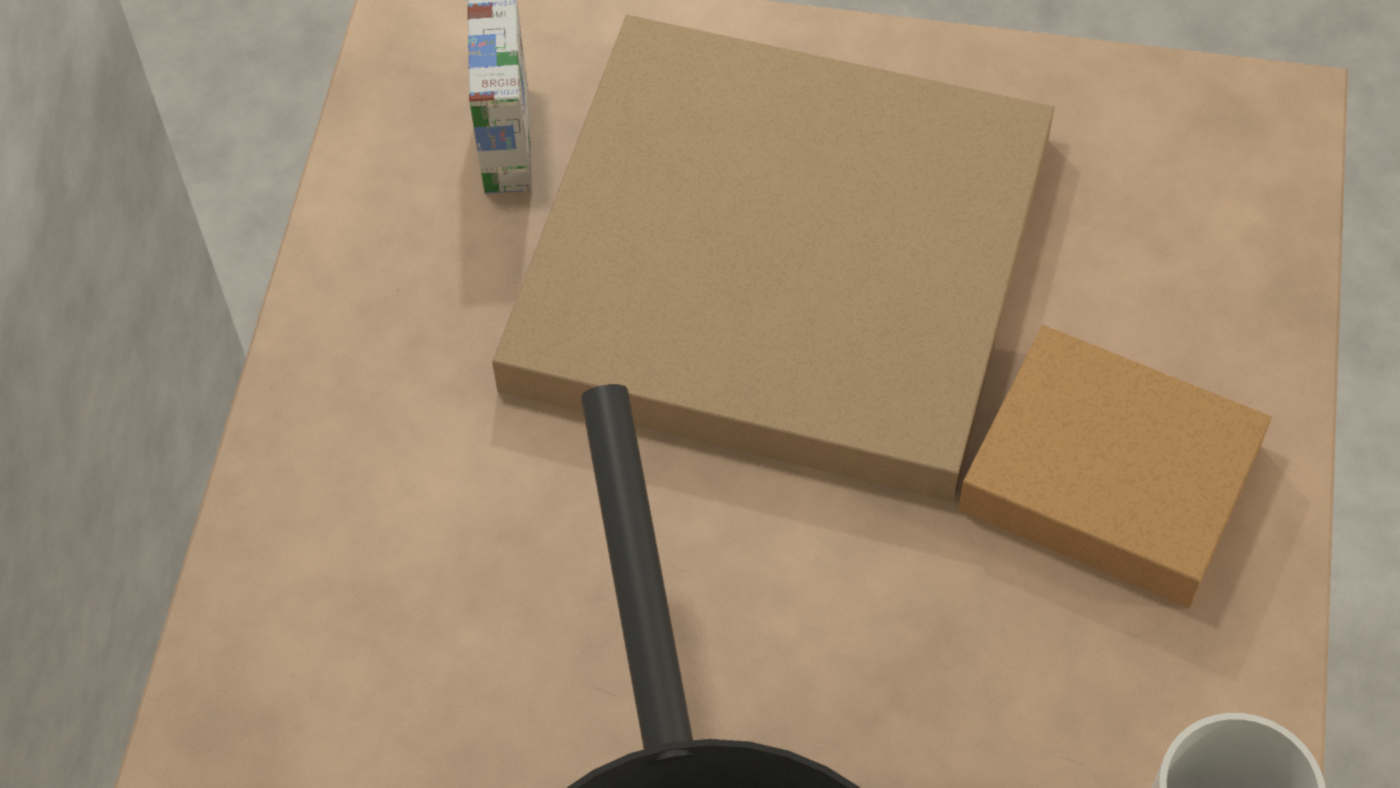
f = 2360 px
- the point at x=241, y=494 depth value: 1.21 meters.
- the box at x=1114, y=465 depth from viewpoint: 1.17 meters.
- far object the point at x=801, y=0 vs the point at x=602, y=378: The point at x=801, y=0.
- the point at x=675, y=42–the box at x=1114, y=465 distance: 0.35 meters.
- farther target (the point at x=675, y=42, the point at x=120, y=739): The point at x=120, y=739.
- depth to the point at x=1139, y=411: 1.18 meters.
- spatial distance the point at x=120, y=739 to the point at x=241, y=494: 0.54 meters.
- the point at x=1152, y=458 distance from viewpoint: 1.17 meters.
